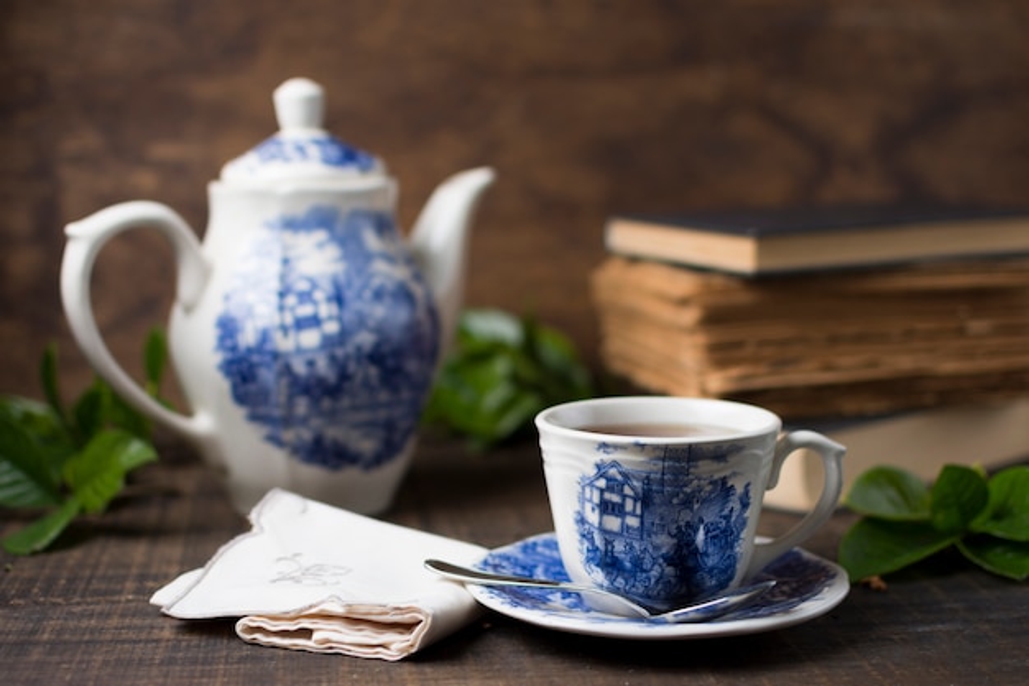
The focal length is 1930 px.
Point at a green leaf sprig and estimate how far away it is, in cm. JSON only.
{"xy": [937, 520], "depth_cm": 85.4}
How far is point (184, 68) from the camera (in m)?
1.17
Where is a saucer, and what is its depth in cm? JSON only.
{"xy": [574, 616], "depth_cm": 75.1}
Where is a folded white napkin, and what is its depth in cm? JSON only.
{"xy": [327, 583], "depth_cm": 78.3}
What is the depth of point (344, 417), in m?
0.94
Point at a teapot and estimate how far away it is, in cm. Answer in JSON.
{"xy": [295, 313], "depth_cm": 92.4}
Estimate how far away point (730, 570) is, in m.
0.77
